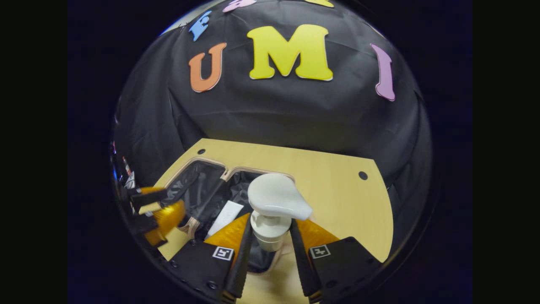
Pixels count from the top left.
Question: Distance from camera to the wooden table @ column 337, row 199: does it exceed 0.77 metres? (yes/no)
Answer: no

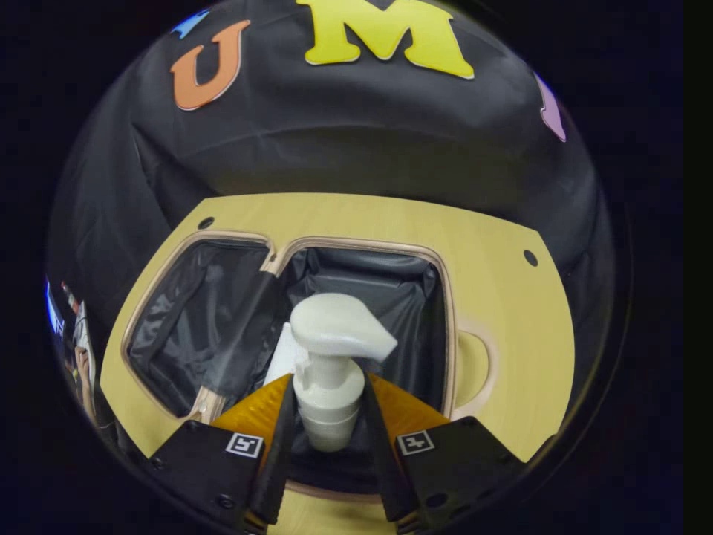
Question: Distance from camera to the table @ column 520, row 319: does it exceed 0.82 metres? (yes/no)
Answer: no

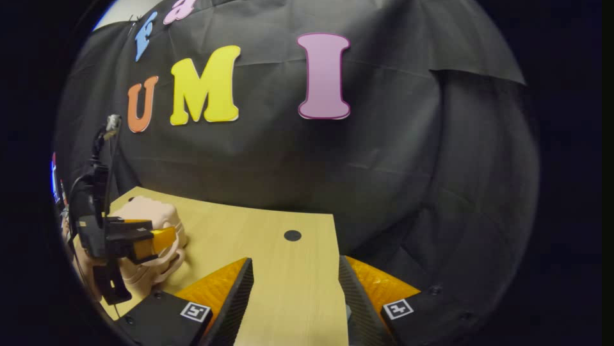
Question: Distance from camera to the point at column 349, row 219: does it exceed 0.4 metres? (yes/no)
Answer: yes

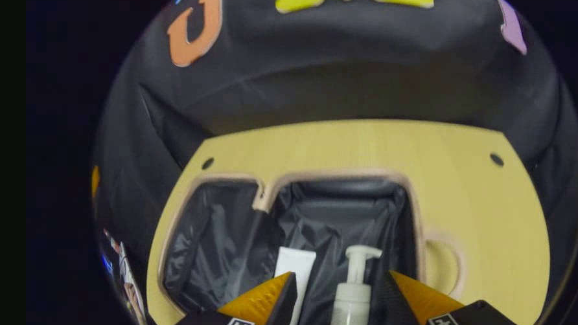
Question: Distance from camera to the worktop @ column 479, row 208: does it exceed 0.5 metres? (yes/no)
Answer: no

